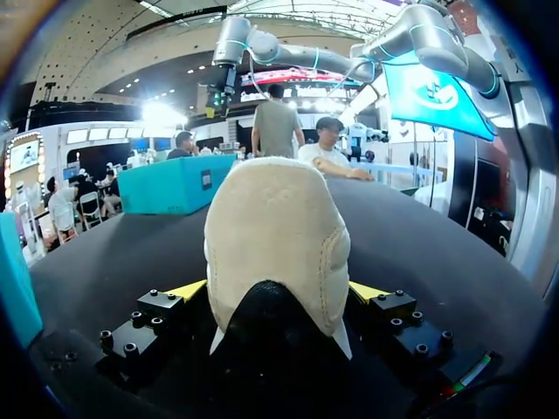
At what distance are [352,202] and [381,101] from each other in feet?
18.593

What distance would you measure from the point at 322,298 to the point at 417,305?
13.3 cm

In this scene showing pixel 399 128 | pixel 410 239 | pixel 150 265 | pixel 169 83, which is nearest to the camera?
pixel 150 265

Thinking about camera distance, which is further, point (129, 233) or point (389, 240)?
point (129, 233)

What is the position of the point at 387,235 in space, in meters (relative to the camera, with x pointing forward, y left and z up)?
(0.264, -0.180, -0.035)

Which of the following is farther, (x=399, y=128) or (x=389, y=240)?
(x=399, y=128)

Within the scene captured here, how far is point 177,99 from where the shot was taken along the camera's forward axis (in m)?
5.716

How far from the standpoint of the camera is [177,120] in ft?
20.788

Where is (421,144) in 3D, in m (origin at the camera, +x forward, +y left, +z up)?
(2.694, -2.896, 1.400)

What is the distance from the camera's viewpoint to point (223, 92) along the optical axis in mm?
486

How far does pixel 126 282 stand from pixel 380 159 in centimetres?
572.5

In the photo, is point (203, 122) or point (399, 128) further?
point (203, 122)

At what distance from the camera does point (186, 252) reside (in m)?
0.242

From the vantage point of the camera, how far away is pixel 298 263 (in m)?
0.069

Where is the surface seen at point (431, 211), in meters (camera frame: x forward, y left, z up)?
(0.359, -0.399, 0.006)

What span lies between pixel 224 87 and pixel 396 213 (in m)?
0.614

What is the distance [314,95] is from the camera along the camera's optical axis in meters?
5.398

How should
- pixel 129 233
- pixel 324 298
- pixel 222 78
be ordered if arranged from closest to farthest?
pixel 324 298 → pixel 129 233 → pixel 222 78

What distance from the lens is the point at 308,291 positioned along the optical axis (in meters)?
0.067

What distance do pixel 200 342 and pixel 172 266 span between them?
13.7cm

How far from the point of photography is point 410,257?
19.6cm

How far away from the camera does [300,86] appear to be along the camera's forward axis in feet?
17.323

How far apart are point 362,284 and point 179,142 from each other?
2254 millimetres
